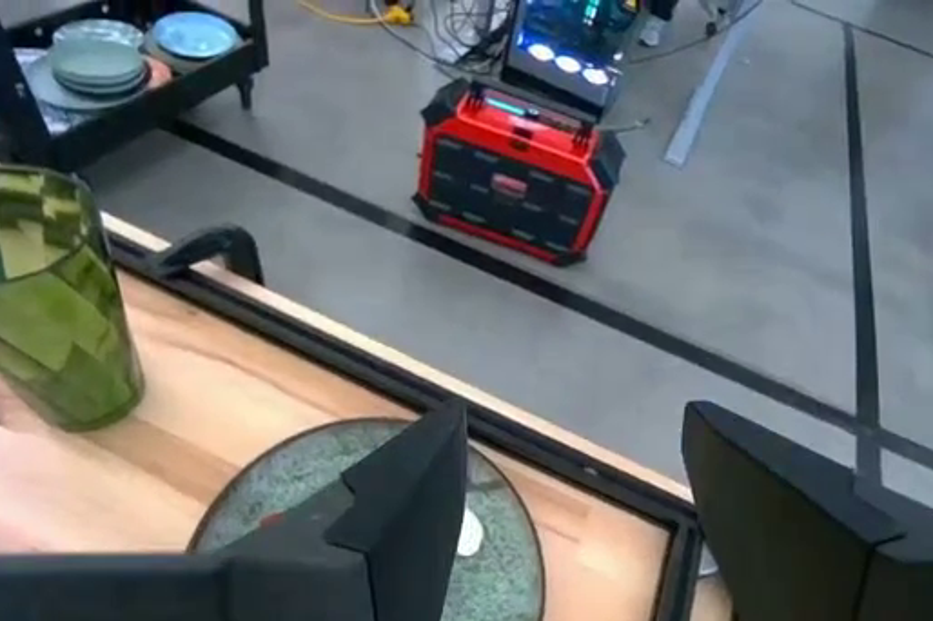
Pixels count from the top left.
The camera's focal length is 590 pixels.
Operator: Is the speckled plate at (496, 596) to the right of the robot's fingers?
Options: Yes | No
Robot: No
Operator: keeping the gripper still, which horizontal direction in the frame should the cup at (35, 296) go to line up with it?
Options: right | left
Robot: right
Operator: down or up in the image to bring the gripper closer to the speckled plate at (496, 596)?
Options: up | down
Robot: down
